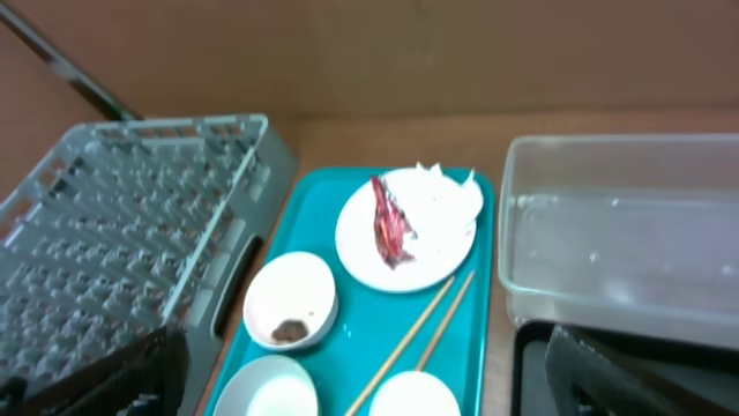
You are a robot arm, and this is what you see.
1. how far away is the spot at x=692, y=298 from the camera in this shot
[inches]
14.6 inches
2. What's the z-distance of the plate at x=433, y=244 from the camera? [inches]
18.8 inches
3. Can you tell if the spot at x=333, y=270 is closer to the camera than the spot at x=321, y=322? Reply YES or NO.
NO
